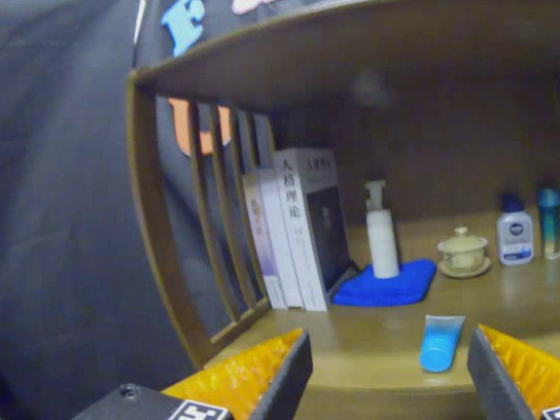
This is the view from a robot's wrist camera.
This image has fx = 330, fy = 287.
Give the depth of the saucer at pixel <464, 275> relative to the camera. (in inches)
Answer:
17.2 in or so.
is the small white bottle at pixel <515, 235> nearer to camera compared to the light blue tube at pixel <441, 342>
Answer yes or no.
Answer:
no
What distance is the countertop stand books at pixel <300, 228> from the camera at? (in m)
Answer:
The camera is 0.456 m from the countertop stand books at pixel <300, 228>.
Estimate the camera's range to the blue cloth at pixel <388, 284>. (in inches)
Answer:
Roughly 18.1 in from the viewpoint.
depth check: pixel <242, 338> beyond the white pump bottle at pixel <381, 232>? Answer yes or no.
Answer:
no
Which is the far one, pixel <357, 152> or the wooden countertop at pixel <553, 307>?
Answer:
The farther one is pixel <357, 152>.
